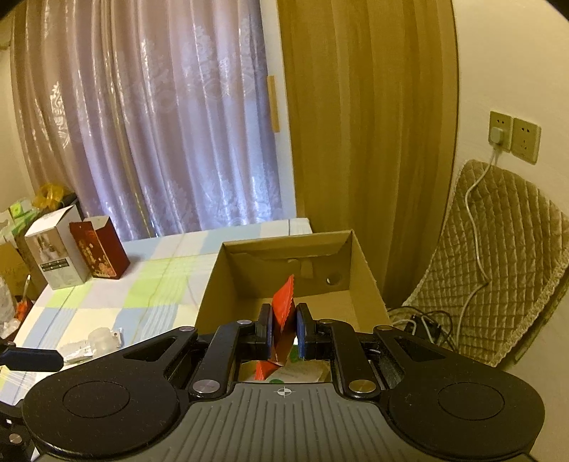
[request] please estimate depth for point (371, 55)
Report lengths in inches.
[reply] about 19.7 inches
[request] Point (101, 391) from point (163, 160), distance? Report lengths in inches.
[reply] about 61.6 inches
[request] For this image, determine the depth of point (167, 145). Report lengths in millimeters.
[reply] about 1337 millimeters
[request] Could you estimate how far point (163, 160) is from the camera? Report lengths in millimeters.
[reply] about 1368 millimeters
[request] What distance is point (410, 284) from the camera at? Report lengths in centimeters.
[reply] about 93.2 centimeters
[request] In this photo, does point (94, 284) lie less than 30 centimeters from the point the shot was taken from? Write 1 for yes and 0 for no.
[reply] 0
